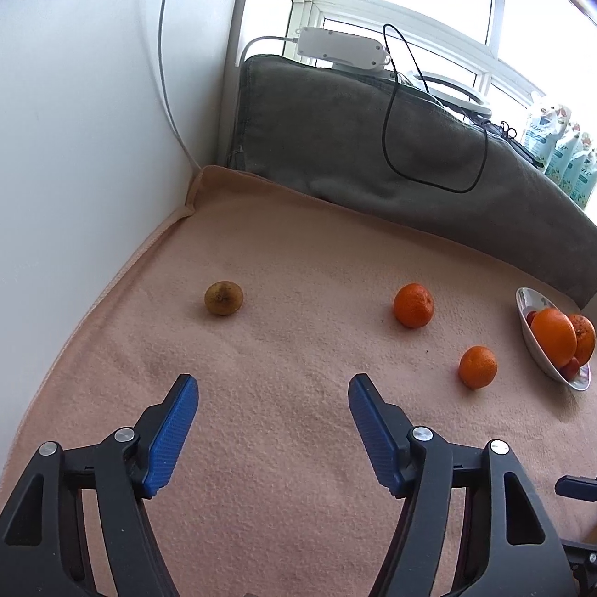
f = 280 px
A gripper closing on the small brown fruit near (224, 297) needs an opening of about 3 cm.
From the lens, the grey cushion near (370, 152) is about 31 cm away.
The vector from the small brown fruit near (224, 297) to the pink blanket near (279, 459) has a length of 12 cm.
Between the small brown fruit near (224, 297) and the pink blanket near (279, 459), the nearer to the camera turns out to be the pink blanket.
